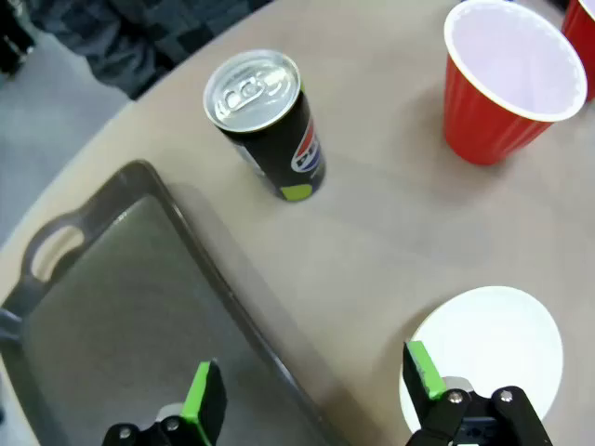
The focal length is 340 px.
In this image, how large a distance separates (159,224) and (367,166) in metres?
0.173

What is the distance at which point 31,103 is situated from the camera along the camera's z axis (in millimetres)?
1309

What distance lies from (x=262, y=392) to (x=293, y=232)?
0.120 metres

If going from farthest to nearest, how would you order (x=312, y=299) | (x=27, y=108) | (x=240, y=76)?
(x=27, y=108) → (x=312, y=299) → (x=240, y=76)

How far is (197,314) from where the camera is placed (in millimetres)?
239

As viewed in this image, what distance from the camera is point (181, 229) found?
0.246m

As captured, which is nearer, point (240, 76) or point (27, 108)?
point (240, 76)

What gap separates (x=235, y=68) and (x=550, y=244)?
0.290m

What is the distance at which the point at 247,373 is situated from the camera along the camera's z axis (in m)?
0.227

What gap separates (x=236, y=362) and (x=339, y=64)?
0.270m

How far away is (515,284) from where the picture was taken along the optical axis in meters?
0.232

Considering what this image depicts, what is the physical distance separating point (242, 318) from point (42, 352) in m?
0.200

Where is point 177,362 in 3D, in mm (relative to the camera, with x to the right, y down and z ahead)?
(-86, 100, 233)

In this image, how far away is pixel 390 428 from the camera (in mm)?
214

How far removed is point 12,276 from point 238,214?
0.831 feet

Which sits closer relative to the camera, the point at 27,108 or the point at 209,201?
the point at 209,201

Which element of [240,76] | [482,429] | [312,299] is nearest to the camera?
[482,429]

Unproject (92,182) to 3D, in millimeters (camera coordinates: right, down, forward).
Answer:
(-182, -44, 273)

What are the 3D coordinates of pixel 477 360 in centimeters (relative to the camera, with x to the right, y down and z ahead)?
(14.0, 9.7, 21.2)

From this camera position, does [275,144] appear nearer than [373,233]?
Yes

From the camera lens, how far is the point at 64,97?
128.8 centimetres

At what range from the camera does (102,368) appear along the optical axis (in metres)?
0.232

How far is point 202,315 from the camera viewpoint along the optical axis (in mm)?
238
